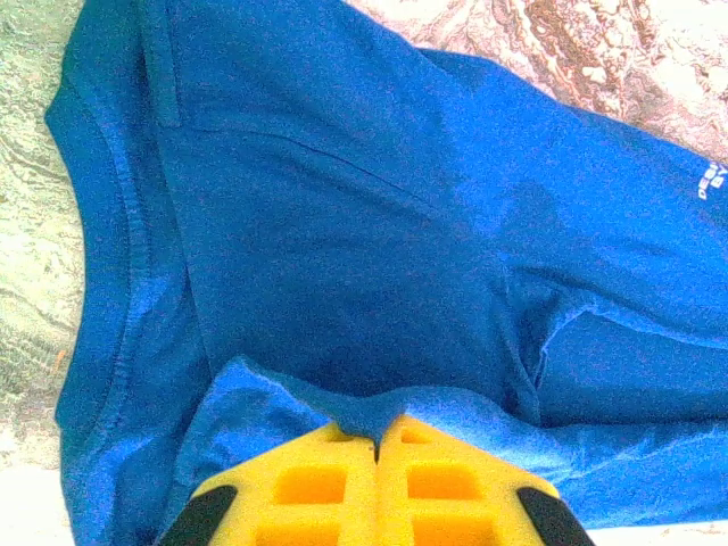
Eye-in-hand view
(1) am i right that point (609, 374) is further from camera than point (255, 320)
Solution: yep
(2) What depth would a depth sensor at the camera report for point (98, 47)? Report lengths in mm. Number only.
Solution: 166
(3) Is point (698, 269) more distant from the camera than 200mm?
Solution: yep
